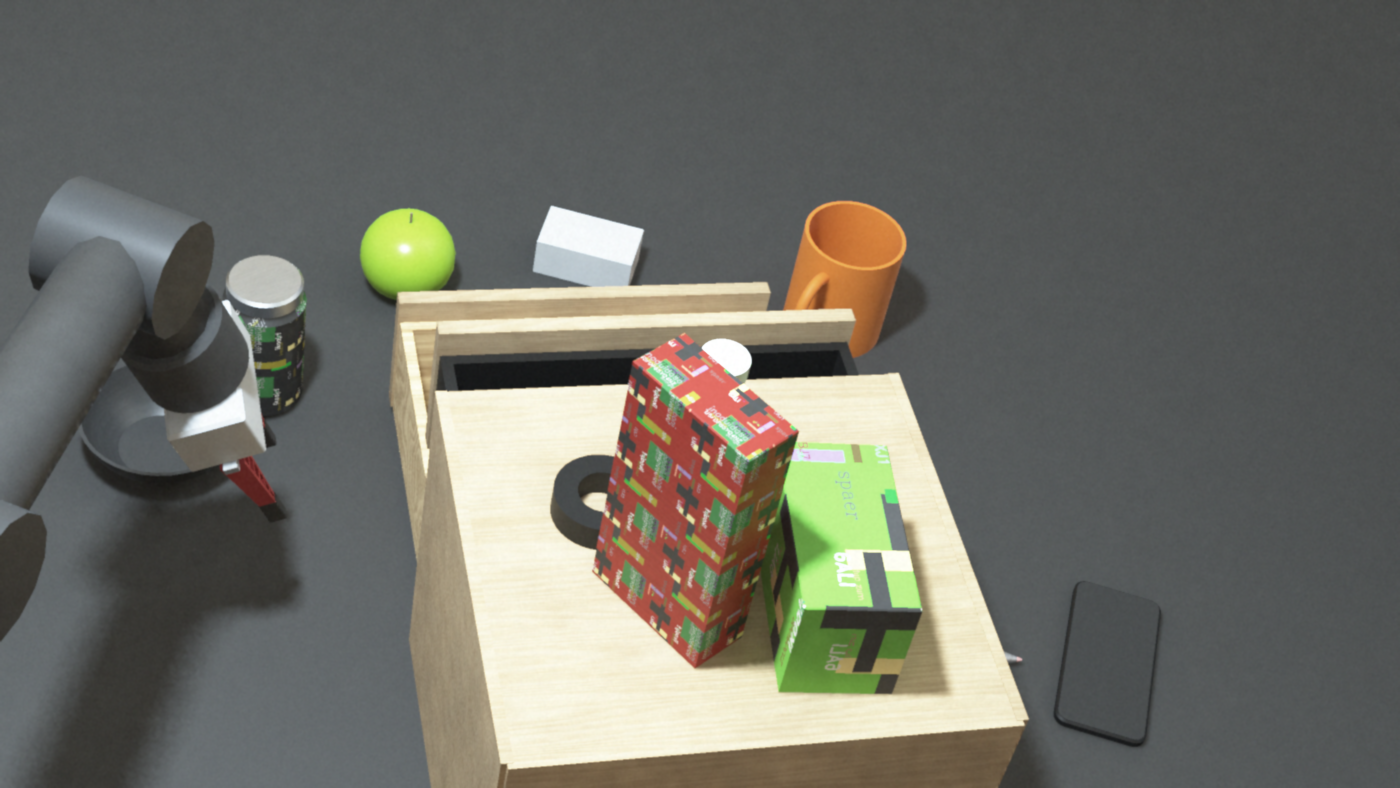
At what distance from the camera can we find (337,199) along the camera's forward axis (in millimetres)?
1887

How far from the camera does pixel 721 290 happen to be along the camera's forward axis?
5.577ft

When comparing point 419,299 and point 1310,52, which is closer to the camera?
point 419,299

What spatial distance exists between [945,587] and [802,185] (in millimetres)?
735

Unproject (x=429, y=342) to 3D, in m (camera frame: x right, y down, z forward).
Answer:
(-0.207, -0.039, 1.659)

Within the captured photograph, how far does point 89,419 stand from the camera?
163.0cm

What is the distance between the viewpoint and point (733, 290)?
1702 millimetres

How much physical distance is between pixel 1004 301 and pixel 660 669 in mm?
774

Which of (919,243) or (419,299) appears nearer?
(419,299)

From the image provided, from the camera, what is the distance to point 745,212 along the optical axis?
1963 millimetres

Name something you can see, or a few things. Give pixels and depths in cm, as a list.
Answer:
- block [587,249]: 183.9 cm
- box [839,574]: 122.9 cm

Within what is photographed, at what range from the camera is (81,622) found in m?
1.532

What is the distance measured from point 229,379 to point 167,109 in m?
0.652

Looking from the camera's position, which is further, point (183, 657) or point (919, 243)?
point (919, 243)

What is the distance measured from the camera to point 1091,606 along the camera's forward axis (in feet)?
5.528

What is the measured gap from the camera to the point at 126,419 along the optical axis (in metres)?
1.661

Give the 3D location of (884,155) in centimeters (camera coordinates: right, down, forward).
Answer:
(17.5, -22.6, 205.4)

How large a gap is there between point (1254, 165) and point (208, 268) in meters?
1.196
